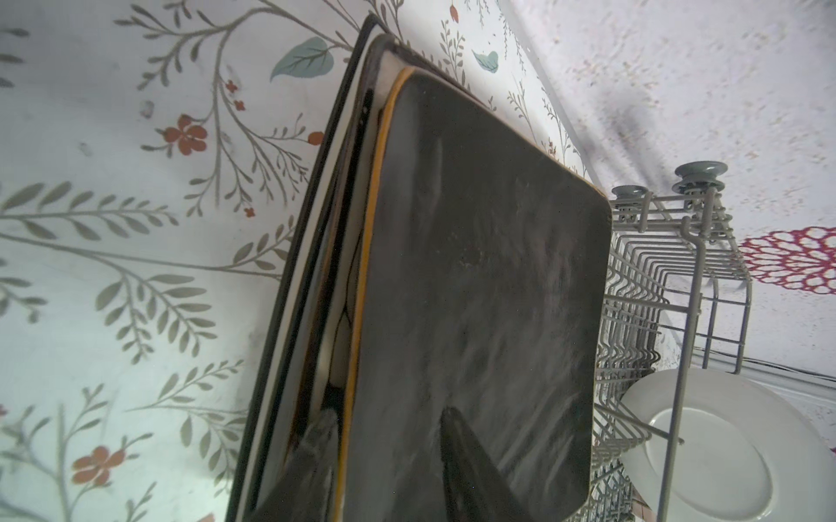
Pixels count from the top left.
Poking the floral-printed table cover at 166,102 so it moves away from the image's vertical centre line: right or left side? right
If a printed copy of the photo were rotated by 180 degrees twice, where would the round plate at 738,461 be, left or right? right
